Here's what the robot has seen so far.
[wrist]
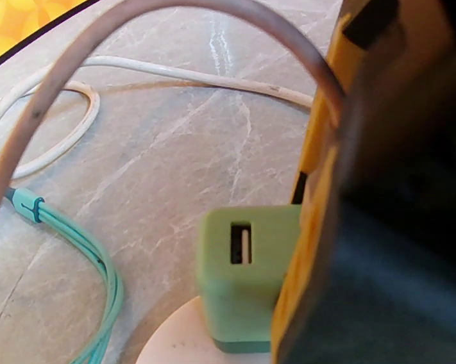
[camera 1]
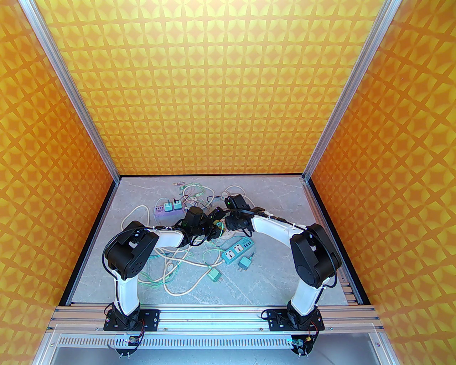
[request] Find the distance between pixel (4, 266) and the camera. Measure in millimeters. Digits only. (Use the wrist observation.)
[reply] 198
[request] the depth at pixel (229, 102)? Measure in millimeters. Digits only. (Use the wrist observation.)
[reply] 272
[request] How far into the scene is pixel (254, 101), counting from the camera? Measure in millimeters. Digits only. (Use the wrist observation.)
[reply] 271
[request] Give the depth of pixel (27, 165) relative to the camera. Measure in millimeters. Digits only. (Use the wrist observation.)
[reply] 236
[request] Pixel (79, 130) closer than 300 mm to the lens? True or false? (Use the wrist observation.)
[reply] true
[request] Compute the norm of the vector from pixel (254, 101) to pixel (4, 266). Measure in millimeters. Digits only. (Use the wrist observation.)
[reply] 178
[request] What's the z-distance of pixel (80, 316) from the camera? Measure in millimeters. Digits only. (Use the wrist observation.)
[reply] 176
